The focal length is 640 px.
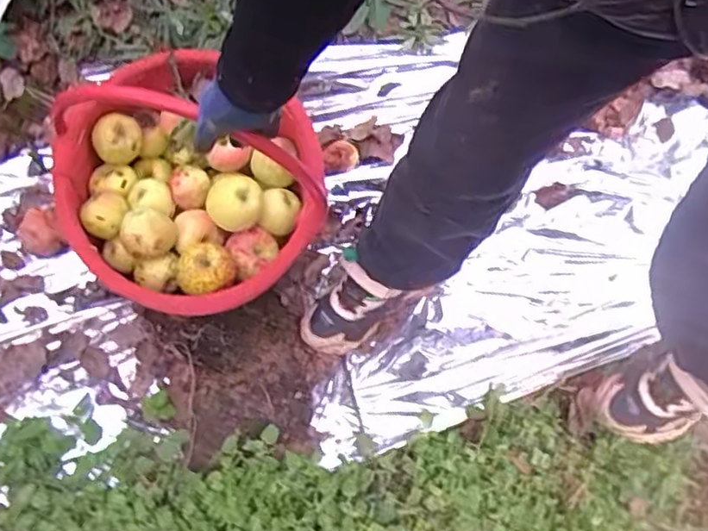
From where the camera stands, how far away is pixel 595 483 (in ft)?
3.02

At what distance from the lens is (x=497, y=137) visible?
0.61 metres

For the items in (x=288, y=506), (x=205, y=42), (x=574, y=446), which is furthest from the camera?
(x=205, y=42)

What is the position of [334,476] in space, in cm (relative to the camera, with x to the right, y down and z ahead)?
(-2.9, 28.1, 87.1)

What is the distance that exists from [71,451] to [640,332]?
855 millimetres

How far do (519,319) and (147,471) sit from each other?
587mm

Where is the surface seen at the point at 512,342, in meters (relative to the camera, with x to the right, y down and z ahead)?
(0.236, 0.115, 1.002)

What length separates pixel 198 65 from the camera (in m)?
0.95

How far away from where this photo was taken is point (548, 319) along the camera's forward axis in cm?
102.5

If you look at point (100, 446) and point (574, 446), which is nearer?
point (100, 446)

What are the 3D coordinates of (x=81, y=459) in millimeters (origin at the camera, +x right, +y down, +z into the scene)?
(-366, 261, 839)

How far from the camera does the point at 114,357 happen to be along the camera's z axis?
936 mm

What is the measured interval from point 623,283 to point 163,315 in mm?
733

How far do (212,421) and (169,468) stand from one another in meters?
0.08

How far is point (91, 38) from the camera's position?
1.04 m

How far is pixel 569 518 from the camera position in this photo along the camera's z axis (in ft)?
2.92

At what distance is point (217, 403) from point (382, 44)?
2.328ft

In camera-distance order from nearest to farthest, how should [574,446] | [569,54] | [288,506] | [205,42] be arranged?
[569,54]
[288,506]
[574,446]
[205,42]

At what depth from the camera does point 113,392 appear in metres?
0.91

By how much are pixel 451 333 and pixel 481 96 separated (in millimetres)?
488

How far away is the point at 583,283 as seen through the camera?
3.465 ft

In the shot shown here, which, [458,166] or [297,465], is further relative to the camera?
[297,465]
